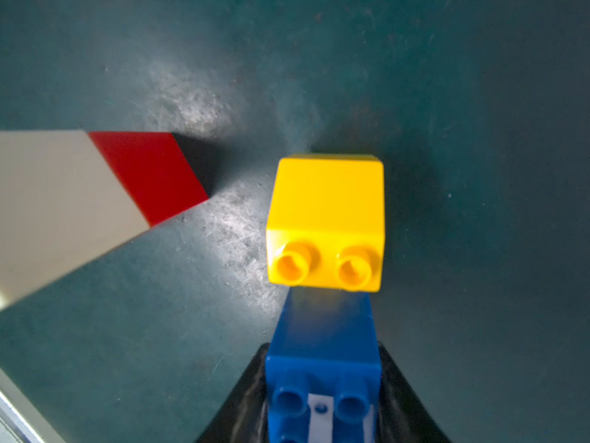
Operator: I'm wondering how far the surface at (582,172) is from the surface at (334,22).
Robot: 12.0 centimetres
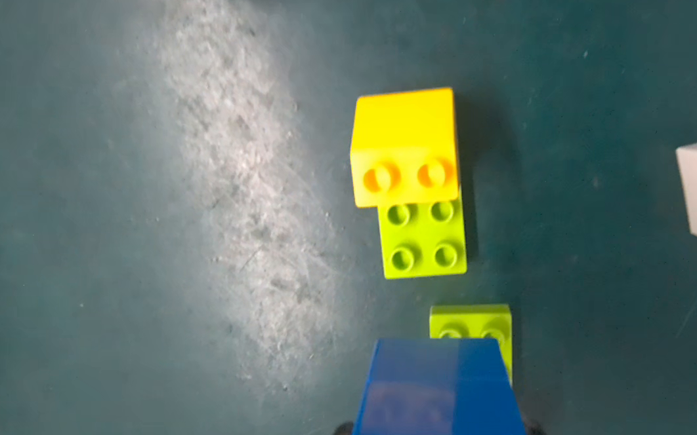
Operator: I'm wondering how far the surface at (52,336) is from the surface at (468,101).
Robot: 19.8 centimetres
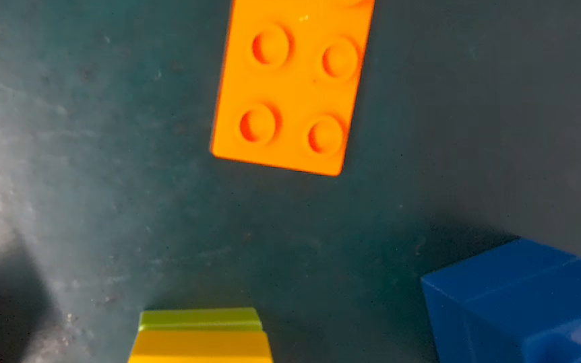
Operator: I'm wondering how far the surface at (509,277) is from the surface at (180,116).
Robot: 8.8 centimetres
